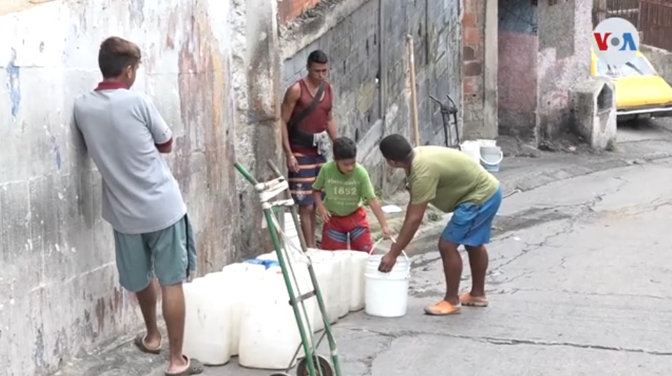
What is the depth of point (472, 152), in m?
13.945
